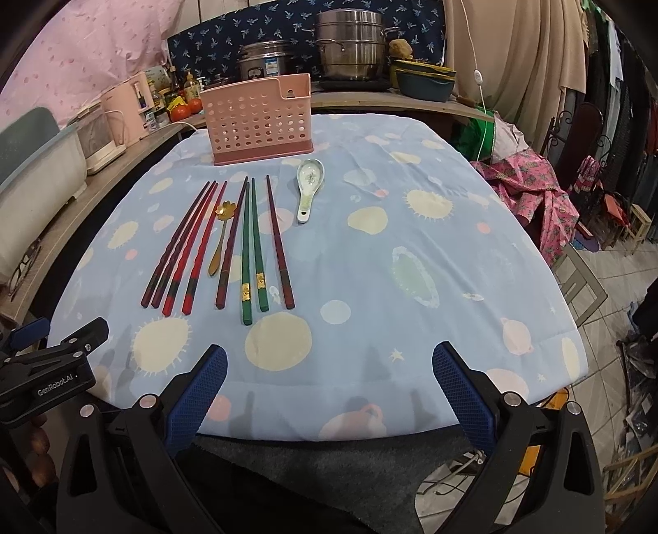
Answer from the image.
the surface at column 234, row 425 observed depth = 142 mm
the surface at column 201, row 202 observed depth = 321 mm
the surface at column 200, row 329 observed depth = 194 mm
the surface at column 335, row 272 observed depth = 230 mm
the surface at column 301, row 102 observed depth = 344 mm
